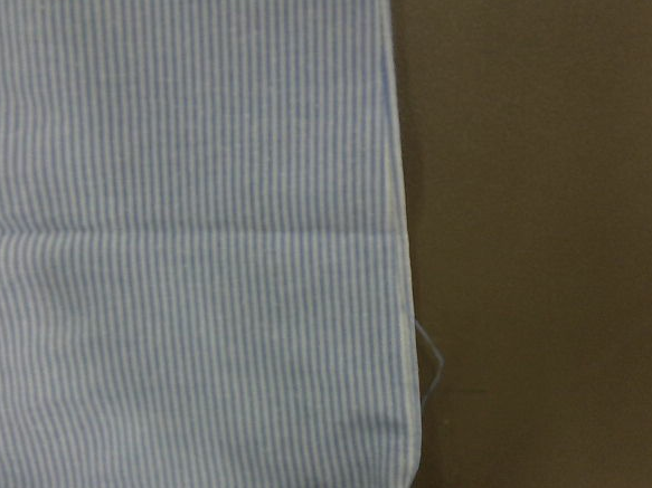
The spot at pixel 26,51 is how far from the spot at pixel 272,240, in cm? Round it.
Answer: 8 cm
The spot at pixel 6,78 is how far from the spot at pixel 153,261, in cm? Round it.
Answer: 6 cm
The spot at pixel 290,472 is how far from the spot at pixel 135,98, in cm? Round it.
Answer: 11 cm
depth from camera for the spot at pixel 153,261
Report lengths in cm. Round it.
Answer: 15 cm
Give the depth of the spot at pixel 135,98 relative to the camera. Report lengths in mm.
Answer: 142 mm
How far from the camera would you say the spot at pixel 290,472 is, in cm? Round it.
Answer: 15 cm
